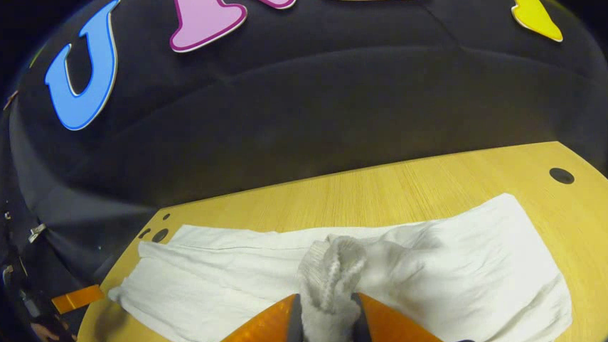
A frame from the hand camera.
[INFO] farther object (the point at (445,325) | the point at (443,207)): The point at (443,207)
[INFO] farther object (the point at (439,43) | the point at (513,205)): The point at (439,43)
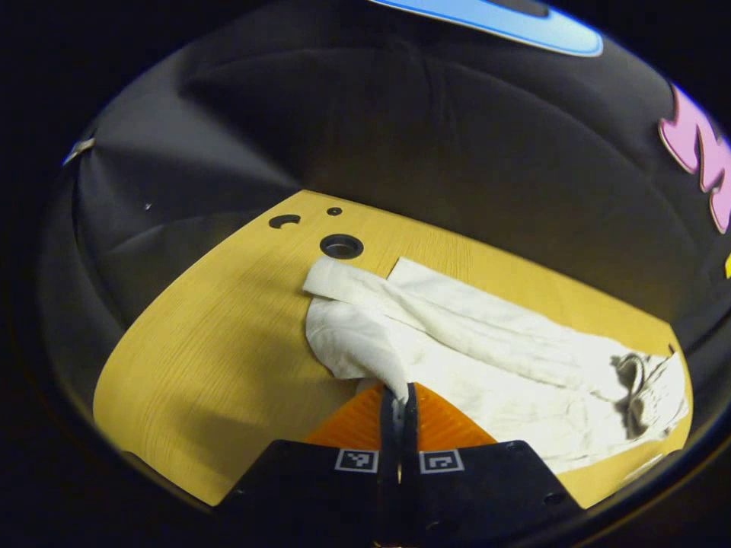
[INFO] farther object (the point at (281,121) | the point at (276,187)): The point at (276,187)
[INFO] farther object (the point at (484,353) | the point at (268,418)): The point at (484,353)
